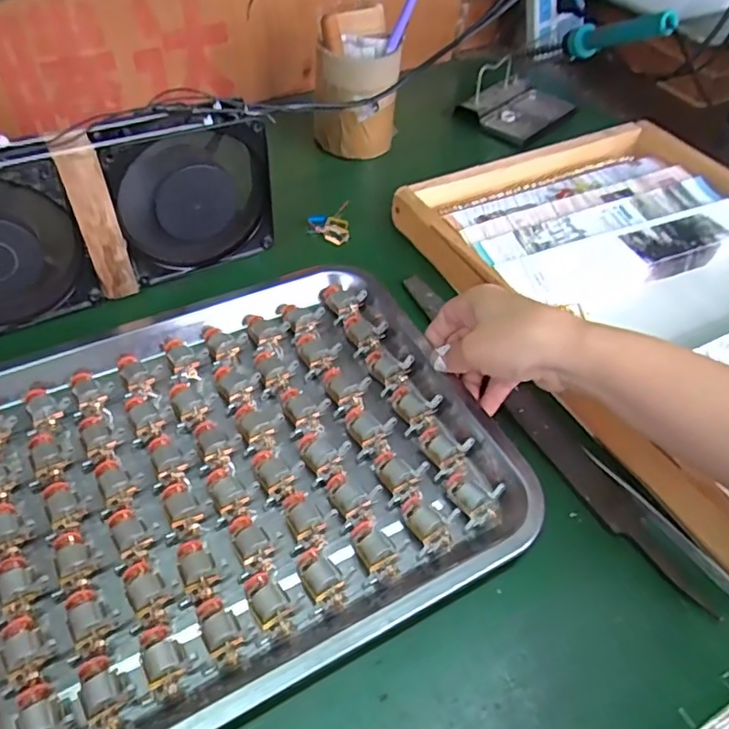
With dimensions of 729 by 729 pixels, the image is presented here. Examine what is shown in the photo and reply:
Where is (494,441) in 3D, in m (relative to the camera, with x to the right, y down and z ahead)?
(0.082, 0.049, 0.363)

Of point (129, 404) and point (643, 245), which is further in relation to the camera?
point (643, 245)

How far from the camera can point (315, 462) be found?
35.2 centimetres

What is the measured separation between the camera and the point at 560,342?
0.309 meters

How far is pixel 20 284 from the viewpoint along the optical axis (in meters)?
0.414

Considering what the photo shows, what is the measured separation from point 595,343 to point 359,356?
0.565 feet

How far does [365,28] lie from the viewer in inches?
21.92

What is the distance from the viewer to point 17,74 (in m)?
0.544

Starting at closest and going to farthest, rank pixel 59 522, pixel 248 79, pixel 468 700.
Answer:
pixel 468 700 → pixel 59 522 → pixel 248 79

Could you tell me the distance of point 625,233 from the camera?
0.503 meters

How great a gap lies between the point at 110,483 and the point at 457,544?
20.7cm

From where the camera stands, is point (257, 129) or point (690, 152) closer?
point (257, 129)

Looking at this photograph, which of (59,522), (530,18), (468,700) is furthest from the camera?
(530,18)

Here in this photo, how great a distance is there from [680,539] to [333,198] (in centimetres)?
50.2

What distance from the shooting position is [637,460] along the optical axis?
359mm

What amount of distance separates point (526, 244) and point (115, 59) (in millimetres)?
446

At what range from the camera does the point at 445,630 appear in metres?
0.305

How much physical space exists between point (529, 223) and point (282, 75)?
1.207 ft

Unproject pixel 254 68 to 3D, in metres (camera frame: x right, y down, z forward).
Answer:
(-0.126, -0.337, 0.655)

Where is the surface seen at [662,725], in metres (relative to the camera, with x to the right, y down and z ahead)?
(0.145, 0.175, 0.280)

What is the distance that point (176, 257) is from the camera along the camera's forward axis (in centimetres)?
47.4

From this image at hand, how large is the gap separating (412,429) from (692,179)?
0.413 meters

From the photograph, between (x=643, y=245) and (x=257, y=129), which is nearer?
(x=257, y=129)
